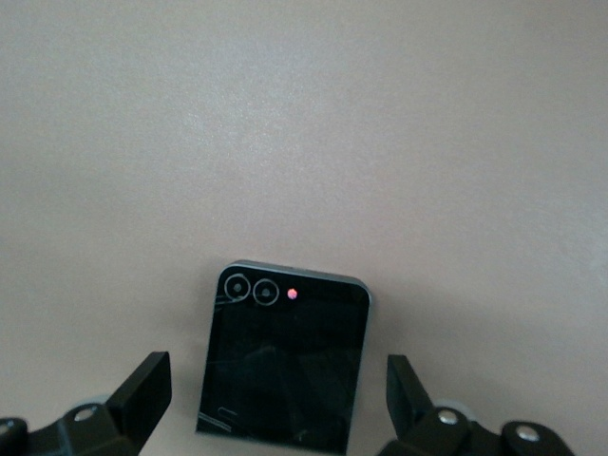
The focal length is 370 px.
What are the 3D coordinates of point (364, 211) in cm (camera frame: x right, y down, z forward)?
(2.8, -0.9, 17.8)

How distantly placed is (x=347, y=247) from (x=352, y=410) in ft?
0.264

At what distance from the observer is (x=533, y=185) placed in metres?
0.175

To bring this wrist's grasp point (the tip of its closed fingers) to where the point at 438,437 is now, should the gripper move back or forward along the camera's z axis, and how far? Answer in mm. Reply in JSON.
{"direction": "back", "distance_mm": 67}

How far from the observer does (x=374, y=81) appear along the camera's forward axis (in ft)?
0.578

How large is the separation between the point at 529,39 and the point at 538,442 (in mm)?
172

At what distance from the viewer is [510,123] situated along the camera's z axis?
0.573 ft

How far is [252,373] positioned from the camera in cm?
16.9

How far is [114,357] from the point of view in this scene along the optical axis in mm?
183

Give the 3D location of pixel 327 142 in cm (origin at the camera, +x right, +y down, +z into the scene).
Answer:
(1.0, -4.2, 17.7)

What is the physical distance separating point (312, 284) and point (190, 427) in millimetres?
97

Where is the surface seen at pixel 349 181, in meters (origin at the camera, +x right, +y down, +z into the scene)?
(0.021, -0.023, 0.178)

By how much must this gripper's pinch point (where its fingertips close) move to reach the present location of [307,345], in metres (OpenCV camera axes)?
(0.011, -0.007, 0.004)

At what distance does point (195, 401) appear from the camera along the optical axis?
18.2cm

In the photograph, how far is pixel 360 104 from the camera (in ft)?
0.579

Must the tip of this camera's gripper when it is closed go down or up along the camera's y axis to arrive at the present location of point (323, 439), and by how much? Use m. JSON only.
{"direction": "down", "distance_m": 0.038}

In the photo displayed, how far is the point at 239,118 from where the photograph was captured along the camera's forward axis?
17.8 cm

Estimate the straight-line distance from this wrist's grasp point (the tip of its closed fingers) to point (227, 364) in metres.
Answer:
0.026

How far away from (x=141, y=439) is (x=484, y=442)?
10.8 centimetres

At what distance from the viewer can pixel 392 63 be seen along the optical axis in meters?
0.176

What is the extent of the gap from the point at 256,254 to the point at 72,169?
10.1 centimetres

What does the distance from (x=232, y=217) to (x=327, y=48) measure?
9.3 cm
